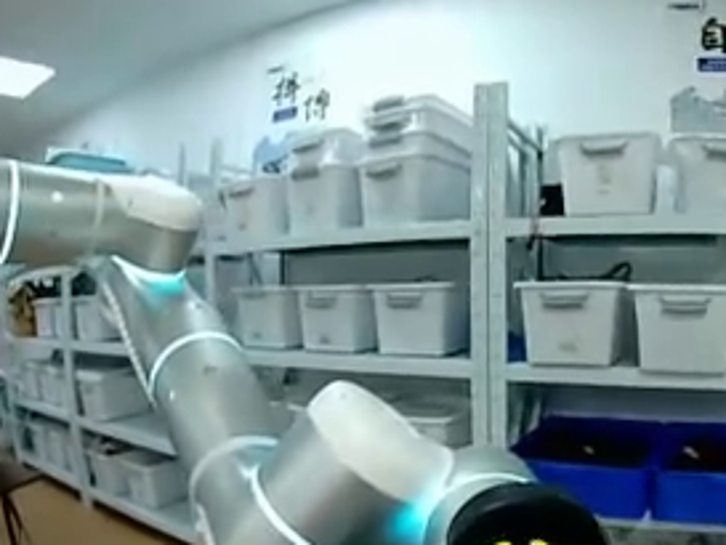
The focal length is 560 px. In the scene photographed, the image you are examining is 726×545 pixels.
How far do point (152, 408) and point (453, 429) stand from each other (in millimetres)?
2054

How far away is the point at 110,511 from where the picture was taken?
2857 millimetres

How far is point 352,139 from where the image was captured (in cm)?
197.1

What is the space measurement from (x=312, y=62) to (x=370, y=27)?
13.71 inches

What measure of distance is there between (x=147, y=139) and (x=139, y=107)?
0.314 m

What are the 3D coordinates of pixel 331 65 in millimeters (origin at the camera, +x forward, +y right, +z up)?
(2649, -203, 1014)

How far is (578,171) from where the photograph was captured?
4.763 feet

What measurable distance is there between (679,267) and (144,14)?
2907 millimetres

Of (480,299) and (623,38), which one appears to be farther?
(623,38)

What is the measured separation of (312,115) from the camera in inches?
105.24

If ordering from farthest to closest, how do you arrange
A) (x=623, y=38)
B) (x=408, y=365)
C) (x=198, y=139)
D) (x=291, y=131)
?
1. (x=198, y=139)
2. (x=291, y=131)
3. (x=623, y=38)
4. (x=408, y=365)

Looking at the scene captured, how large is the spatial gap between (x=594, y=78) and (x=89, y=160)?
2827mm

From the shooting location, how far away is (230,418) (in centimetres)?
42.5

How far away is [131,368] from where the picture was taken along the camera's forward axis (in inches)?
117.90

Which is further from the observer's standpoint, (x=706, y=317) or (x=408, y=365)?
(x=408, y=365)

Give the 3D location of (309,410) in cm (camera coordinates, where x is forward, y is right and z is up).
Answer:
(36.4, -3.7, -8.9)

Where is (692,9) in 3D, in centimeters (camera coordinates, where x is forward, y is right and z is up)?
(175.5, 119.0, 109.5)

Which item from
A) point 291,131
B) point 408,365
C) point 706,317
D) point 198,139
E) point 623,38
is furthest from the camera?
point 198,139

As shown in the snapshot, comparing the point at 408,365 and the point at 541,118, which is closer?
the point at 408,365

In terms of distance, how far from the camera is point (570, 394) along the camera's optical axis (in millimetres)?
1955

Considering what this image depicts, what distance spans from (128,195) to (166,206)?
0.046 m

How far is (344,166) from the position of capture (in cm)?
191.2

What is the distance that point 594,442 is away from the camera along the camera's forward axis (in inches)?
65.77
